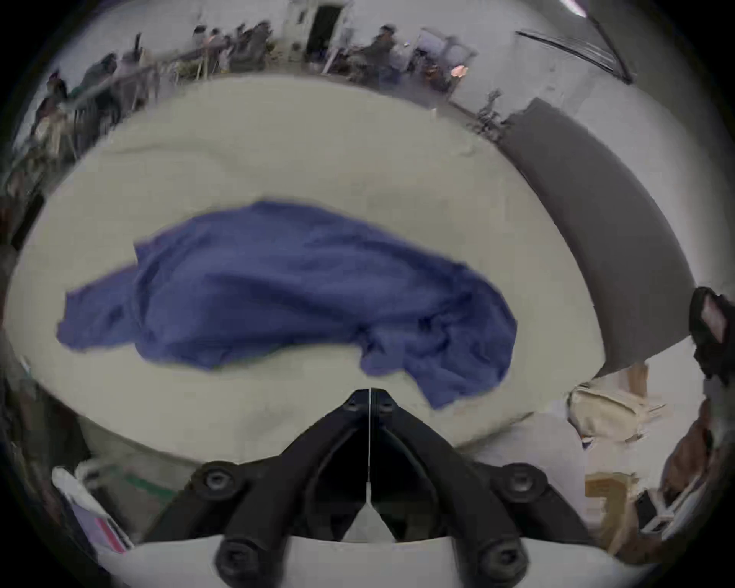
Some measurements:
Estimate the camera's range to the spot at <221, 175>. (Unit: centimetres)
28.0cm
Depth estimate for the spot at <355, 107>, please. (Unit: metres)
0.562m
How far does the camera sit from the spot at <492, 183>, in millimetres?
547mm
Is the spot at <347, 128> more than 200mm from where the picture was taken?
yes
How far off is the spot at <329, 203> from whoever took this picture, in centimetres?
30.8cm
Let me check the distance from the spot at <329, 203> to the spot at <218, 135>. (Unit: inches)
14.3in
